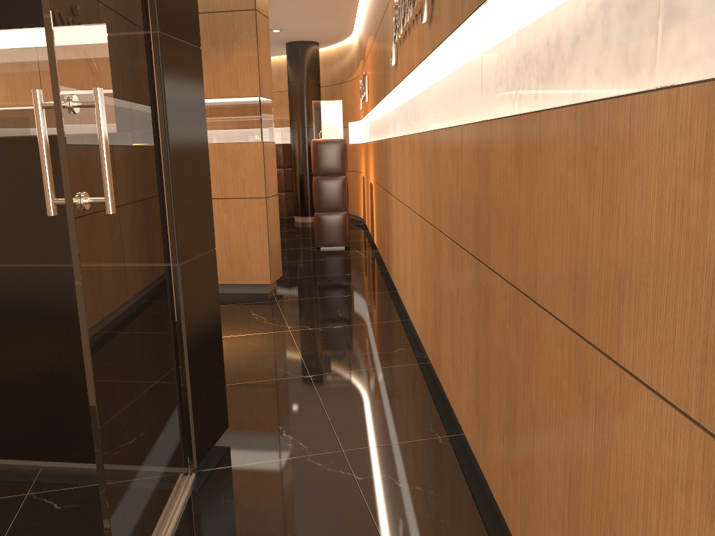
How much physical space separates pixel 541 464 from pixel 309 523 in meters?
1.00

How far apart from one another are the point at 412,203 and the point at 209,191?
183 centimetres

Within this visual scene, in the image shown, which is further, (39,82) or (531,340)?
(39,82)

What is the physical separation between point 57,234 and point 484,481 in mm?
2012

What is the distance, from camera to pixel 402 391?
3.52 m

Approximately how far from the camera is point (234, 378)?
380cm

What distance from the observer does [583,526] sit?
142 centimetres

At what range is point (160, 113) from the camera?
234cm

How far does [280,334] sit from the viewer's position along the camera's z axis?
15.3 ft

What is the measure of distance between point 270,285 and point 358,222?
567 centimetres

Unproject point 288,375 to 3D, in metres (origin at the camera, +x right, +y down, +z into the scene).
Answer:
(-0.43, 0.66, 3.83)

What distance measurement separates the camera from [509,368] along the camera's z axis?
1990 millimetres

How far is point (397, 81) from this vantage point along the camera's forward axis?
16.1 feet

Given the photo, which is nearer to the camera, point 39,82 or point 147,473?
point 147,473

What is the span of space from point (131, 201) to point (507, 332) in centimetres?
128

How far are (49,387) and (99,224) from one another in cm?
128

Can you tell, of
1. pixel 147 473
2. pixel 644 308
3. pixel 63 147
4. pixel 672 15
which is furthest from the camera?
pixel 147 473

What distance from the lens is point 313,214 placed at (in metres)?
11.9

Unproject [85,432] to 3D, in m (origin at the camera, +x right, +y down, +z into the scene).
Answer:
(-1.17, 0.71, 2.66)

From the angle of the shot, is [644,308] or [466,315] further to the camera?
[466,315]

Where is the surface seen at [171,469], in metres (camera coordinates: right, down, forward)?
(-0.70, 0.76, 2.34)

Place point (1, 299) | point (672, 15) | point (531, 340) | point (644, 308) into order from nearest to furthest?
point (672, 15)
point (644, 308)
point (531, 340)
point (1, 299)

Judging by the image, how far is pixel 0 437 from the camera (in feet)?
8.95
